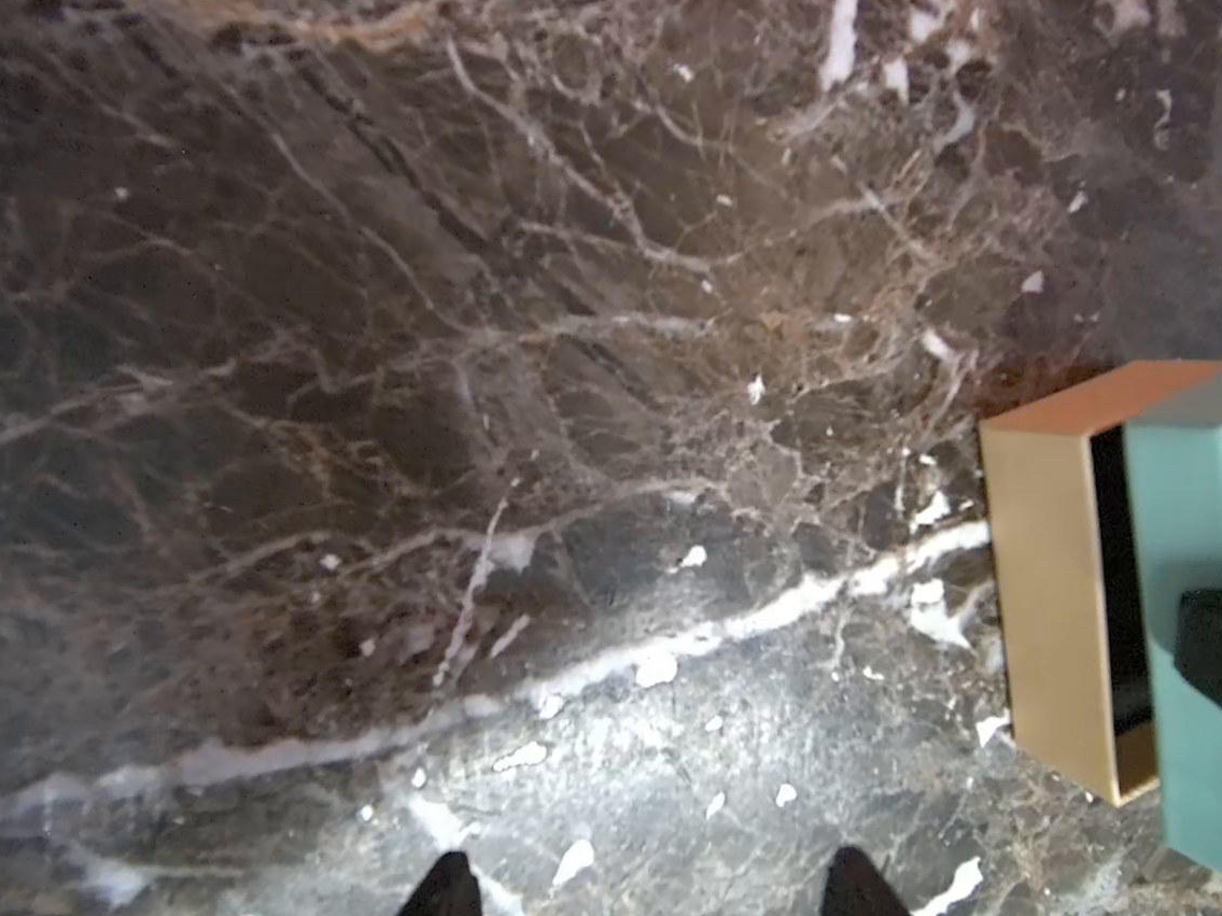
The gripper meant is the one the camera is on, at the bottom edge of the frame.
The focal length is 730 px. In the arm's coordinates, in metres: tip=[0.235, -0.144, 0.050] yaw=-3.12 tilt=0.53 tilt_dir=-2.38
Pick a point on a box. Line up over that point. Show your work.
Box: pixel (1055, 445)
Where the gripper would land: (561, 755)
Offset right in the image ≈ 0.093 m
Offset up in the image ≈ 0.050 m
Image right, in the arm's axes = (cos(yaw), sin(yaw)) = (cos(-3.12), sin(-3.12)) = (-1.000, -0.022)
Image up, in the arm's axes = (-sin(yaw), cos(yaw)) = (0.022, -1.000)
Move = offset right × image right + offset up × image up = 0.093 × (-1.000, -0.022) + 0.050 × (0.022, -1.000) = (-0.092, -0.052) m
New position = tip + move = (0.235, -0.144) + (-0.092, -0.052) = (0.143, -0.196) m
Distance to move = √((-0.092)² + (-0.052)²) = 0.106 m
Lined up already (within 0.02 m)? 0.106 ≥ 0.02, so no
